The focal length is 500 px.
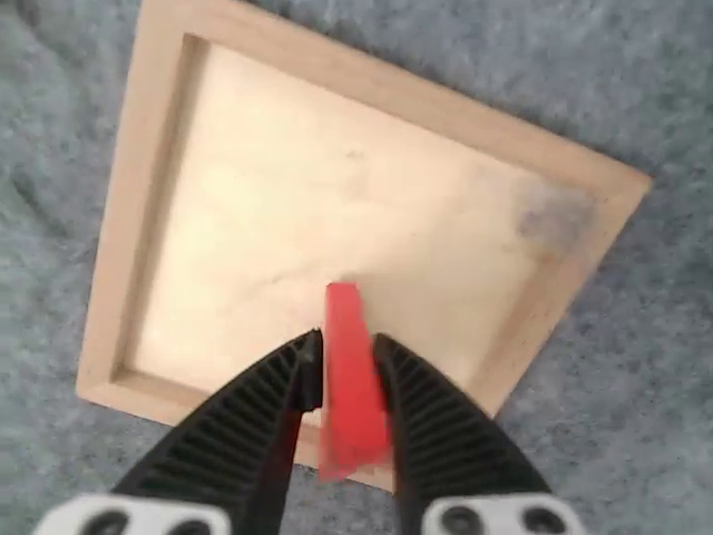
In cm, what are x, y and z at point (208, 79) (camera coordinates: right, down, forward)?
(-3.5, -4.5, 12.5)

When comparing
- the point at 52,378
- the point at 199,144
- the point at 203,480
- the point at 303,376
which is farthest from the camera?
the point at 52,378

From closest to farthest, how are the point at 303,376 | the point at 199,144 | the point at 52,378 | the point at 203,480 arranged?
1. the point at 203,480
2. the point at 303,376
3. the point at 199,144
4. the point at 52,378

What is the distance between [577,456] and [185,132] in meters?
0.164

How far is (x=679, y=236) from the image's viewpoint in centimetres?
14.2

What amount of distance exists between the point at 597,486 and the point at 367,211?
13.4 centimetres

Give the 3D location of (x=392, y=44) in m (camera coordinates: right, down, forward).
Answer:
(0.010, -0.052, 0.122)

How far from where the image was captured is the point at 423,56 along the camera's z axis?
123 millimetres

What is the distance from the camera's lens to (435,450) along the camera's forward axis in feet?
0.291

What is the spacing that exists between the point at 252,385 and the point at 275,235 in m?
0.052

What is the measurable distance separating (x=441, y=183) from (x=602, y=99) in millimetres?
44

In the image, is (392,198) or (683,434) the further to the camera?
(683,434)

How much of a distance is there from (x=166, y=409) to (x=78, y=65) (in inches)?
4.23

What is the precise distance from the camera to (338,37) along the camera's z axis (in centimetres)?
12.1

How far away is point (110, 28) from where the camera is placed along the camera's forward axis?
12.1 centimetres

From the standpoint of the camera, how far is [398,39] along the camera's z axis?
0.122 m

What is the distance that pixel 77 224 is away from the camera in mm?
142

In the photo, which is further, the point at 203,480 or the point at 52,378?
the point at 52,378

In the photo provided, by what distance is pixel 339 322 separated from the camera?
0.415ft

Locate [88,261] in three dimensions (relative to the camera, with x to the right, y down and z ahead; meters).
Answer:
(-0.076, 0.000, 0.147)

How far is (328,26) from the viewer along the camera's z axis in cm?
12.0

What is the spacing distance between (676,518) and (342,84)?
0.651 ft
